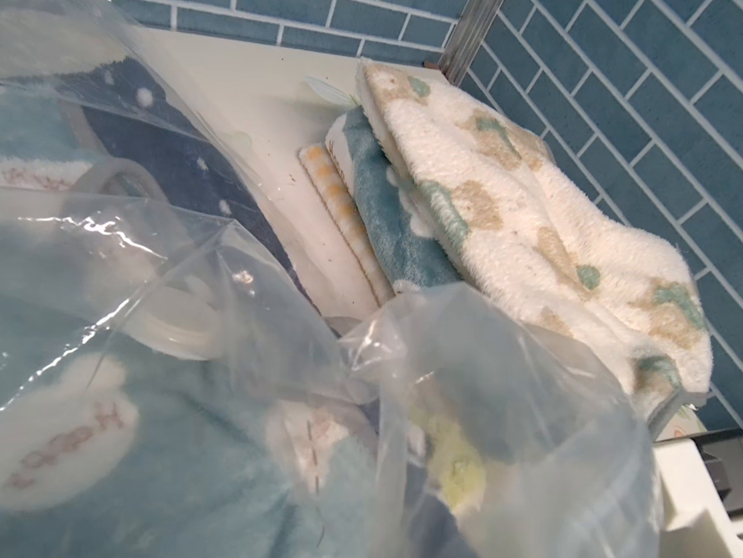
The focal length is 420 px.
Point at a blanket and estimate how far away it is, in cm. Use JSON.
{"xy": [515, 215], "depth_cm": 31.5}
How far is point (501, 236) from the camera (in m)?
0.301
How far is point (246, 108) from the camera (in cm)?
40.8
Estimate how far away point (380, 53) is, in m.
0.593
